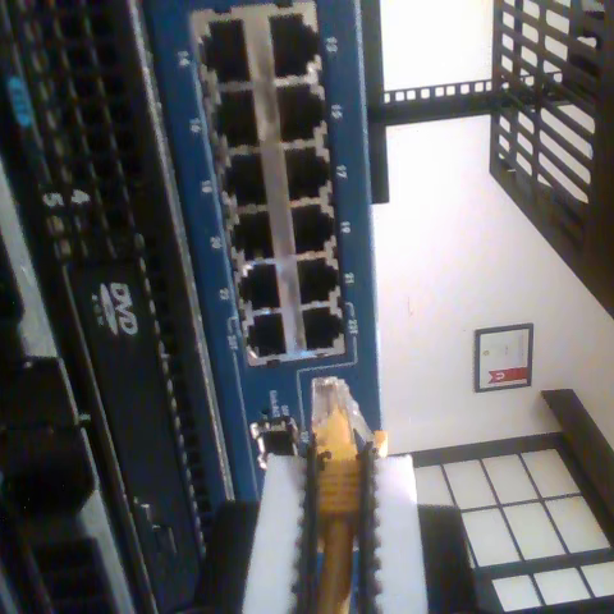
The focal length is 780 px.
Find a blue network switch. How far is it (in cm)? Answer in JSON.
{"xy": [259, 83], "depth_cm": 16.8}
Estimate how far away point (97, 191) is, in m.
0.163
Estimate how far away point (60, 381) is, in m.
0.181
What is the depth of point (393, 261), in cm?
302.8
